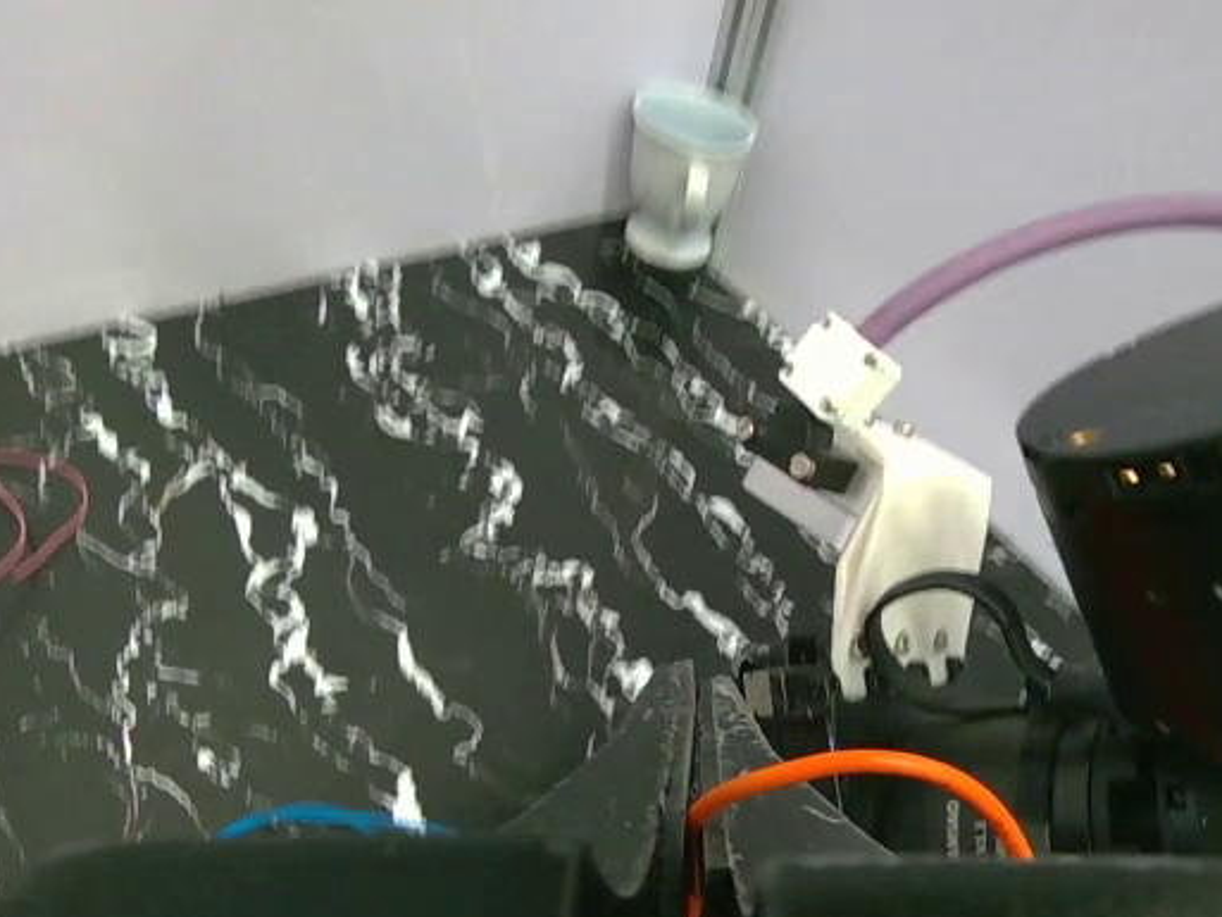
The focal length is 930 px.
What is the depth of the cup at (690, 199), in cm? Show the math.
Real size ≈ 12.4 cm
Edges: (686, 268), (697, 85)
Apparent size = √((697 − 686)² + (268 − 85)²) = 183 px
Depth = focal length × real size / apparent size = 930 × 12.4 / 183 = 63.0 cm
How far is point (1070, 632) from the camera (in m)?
0.55
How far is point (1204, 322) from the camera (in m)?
0.14
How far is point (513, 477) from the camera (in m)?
0.52
